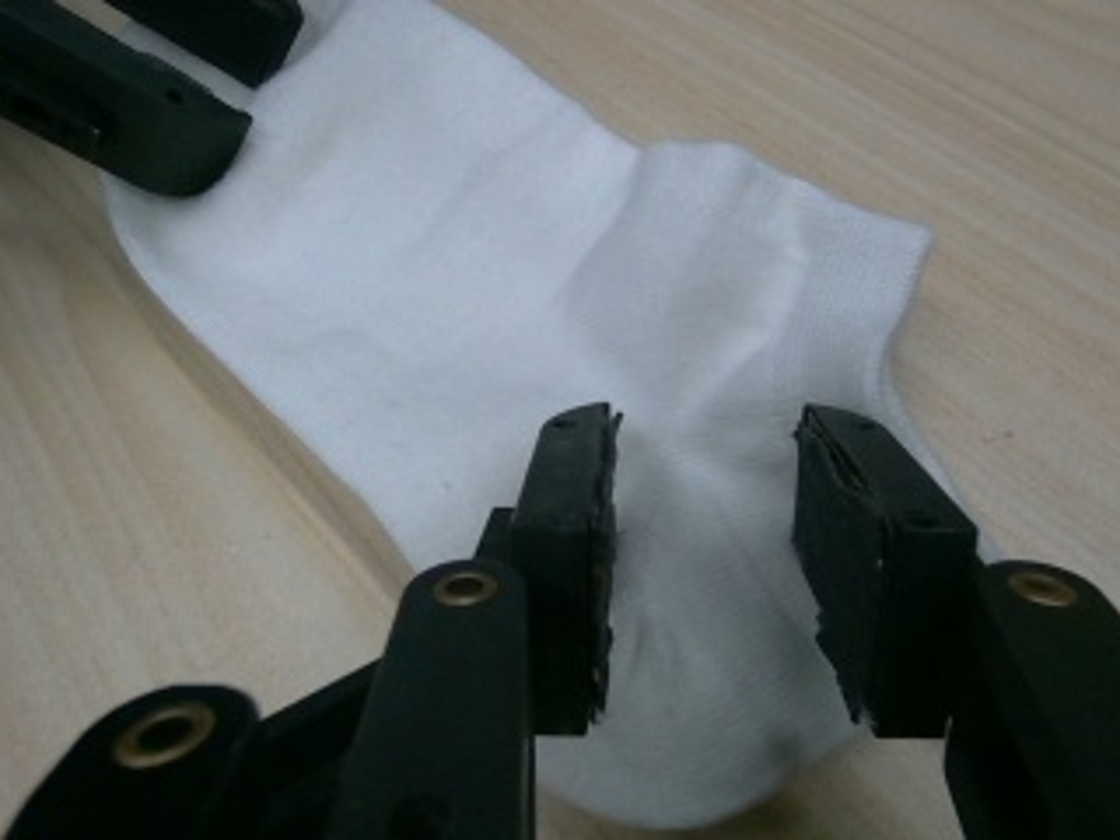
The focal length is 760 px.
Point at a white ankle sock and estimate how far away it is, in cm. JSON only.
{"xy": [453, 271], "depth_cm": 12.7}
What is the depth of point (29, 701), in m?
0.110
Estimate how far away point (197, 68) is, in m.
0.159
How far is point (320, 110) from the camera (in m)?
0.150
